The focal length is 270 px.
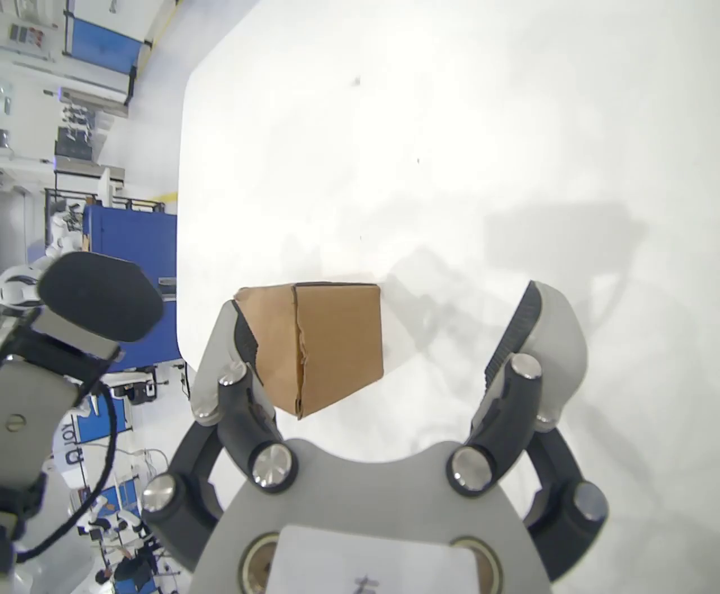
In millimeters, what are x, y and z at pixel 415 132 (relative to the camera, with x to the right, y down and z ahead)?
(34, -113, 198)

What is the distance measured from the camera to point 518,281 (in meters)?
0.16

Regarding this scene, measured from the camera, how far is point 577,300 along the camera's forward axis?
0.463ft

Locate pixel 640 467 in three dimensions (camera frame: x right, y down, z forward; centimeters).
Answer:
(13.3, 9.1, 12.4)

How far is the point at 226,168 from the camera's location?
0.41m

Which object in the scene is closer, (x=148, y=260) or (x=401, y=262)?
(x=401, y=262)

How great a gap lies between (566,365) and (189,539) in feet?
0.33

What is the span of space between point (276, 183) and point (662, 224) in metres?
0.33

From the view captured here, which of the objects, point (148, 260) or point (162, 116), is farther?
point (162, 116)

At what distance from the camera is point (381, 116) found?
0.717 feet

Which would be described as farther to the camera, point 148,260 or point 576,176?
point 148,260

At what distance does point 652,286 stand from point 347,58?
286mm

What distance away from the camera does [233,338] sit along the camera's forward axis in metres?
0.09

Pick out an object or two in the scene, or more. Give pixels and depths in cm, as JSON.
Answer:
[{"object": "carton", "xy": [331, 342], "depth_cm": 17.5}]

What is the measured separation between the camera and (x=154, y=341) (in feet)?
3.41

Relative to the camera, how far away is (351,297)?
0.630ft

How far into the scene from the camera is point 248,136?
36.0 cm

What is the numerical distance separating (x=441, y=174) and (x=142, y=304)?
205 millimetres
